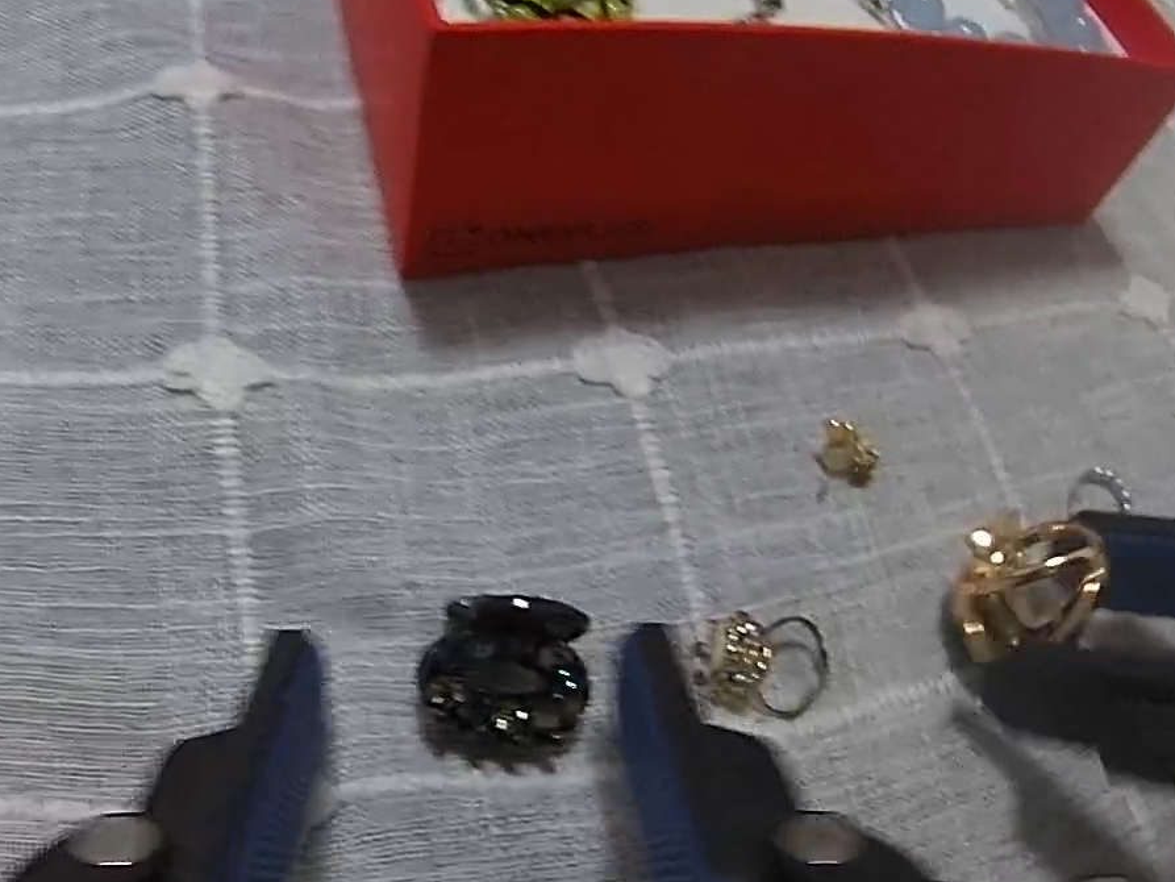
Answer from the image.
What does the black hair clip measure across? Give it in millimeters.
23 mm.
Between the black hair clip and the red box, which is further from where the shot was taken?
The red box.
